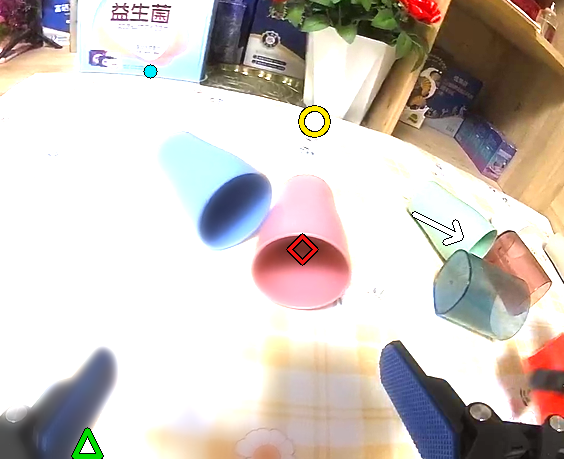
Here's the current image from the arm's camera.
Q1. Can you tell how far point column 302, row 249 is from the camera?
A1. ~273 millimetres.

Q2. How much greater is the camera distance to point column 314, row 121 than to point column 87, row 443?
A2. ~383 millimetres.

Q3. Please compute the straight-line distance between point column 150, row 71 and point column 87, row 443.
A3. ~621 millimetres.

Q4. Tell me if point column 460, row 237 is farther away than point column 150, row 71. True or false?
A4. False.

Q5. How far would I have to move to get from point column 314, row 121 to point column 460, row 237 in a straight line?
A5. ~306 millimetres.

